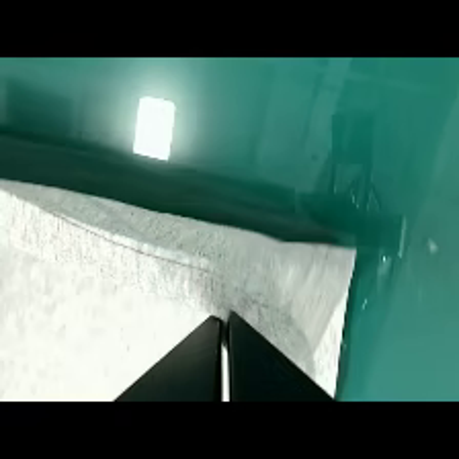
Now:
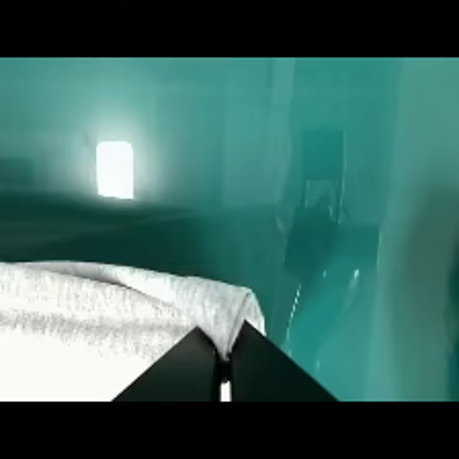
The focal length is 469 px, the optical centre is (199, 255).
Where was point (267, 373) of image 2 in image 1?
on the gripper
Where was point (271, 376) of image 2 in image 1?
on the gripper
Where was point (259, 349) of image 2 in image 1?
on the gripper
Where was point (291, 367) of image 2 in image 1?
on the gripper
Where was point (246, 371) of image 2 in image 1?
on the gripper
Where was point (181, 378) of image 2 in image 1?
on the gripper
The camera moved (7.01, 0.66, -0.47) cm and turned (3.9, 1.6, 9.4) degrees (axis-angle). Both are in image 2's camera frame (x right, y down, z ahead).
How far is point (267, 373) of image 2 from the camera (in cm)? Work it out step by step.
Same point in image 1: it moves with the camera, so can't triangulate
Depth by eye ≈ 11.8 cm
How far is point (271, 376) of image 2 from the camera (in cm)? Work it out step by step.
Same point in image 1: it moves with the camera, so can't triangulate
Depth by eye ≈ 11.7 cm
